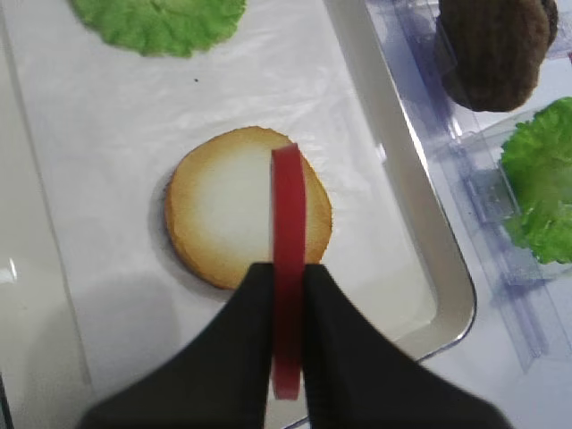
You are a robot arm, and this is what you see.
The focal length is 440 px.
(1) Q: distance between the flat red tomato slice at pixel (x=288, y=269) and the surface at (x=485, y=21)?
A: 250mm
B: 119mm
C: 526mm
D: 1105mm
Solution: A: 250mm
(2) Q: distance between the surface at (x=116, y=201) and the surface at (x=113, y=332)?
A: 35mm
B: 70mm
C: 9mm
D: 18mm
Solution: B: 70mm
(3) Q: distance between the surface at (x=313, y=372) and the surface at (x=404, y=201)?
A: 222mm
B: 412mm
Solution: A: 222mm
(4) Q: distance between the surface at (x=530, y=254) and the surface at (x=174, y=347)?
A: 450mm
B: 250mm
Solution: B: 250mm
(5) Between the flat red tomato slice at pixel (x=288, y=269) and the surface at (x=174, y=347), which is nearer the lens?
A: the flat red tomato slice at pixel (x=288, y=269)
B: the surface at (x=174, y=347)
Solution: A: the flat red tomato slice at pixel (x=288, y=269)
